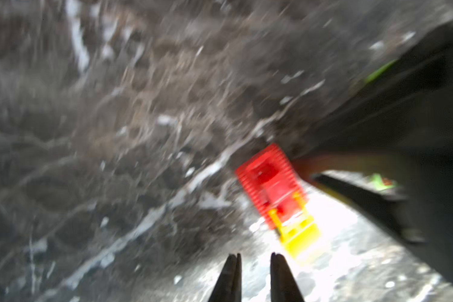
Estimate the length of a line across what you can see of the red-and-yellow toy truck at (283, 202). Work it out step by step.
True span ≈ 6.7 cm
Edges: (254, 156), (311, 245)
Apparent span = √((311 - 254)² + (245 - 156)²) = 106 px
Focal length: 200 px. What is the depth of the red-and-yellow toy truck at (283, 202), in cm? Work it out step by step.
Distance = focal length · true span / apparent span = 200 · 6.7 / 106 = 12.6 cm
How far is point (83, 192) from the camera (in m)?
0.117
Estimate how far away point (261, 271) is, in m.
0.134
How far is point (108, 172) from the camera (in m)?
0.120
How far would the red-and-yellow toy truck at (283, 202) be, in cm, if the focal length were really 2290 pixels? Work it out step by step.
Distance = focal length · true span / apparent span = 2290 · 6.7 / 106 = 144.7 cm
